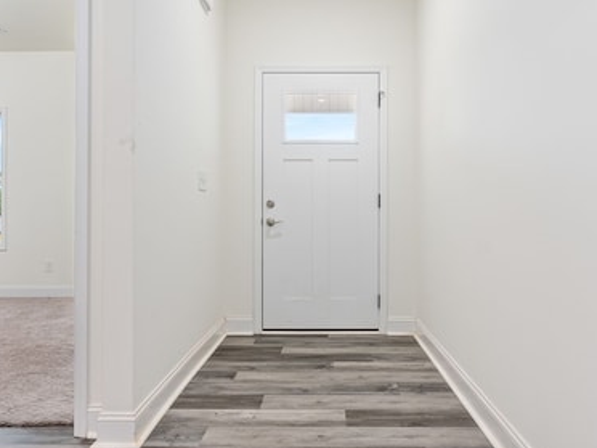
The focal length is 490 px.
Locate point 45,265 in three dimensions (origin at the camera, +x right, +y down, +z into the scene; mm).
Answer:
(-2804, 463, 5553)

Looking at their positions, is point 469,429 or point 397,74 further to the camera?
point 397,74

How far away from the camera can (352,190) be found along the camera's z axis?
370 cm

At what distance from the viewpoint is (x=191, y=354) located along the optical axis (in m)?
2.78

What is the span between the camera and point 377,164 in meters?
3.69

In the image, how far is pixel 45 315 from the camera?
14.8 feet

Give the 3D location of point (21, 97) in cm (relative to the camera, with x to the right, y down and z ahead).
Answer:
(-307, -141, 556)

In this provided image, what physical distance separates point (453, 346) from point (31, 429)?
6.61 feet

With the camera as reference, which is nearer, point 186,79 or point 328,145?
point 186,79

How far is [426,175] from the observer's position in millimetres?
3262

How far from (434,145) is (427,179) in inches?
10.3

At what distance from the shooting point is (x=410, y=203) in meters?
3.65

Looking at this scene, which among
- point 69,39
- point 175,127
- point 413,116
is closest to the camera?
point 175,127

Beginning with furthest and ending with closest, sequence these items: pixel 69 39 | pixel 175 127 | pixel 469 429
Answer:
1. pixel 69 39
2. pixel 175 127
3. pixel 469 429

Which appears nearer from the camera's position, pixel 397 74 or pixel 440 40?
pixel 440 40

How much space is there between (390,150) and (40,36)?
3.86 m

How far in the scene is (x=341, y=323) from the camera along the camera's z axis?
3740 mm

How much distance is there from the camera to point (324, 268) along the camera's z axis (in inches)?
147

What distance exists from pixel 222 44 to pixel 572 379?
3.18 metres

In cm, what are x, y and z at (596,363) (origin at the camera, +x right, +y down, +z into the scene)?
(75, 35, 120)

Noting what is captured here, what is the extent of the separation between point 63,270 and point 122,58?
4.23 metres

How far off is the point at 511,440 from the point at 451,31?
2041 mm

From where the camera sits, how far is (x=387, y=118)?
3655 mm
